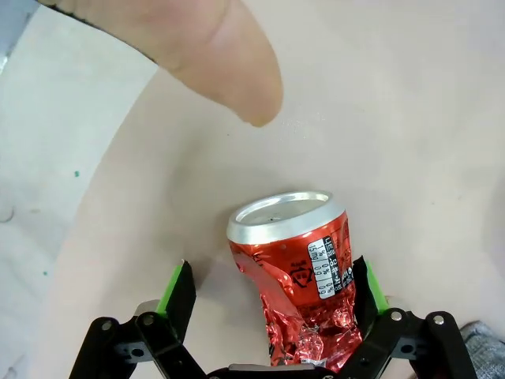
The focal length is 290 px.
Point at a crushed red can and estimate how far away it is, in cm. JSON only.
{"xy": [296, 276], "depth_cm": 9.7}
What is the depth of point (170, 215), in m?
0.141
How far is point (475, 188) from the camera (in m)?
0.149
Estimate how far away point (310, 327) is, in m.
0.107
